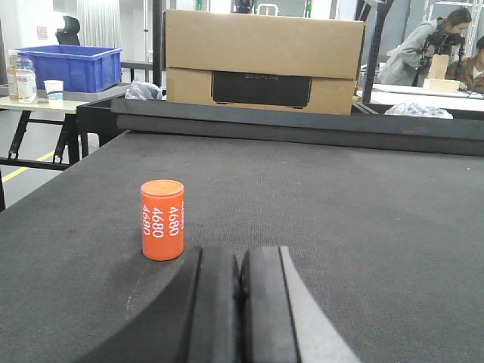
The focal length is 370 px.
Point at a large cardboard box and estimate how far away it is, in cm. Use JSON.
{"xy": [262, 60], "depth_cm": 90.0}
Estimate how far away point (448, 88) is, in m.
2.734
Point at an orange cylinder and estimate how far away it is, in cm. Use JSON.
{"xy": [162, 220], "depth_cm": 40.2}
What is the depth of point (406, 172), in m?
0.766
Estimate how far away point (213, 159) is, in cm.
77.6
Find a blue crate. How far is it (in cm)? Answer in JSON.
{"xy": [72, 66], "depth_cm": 152.2}
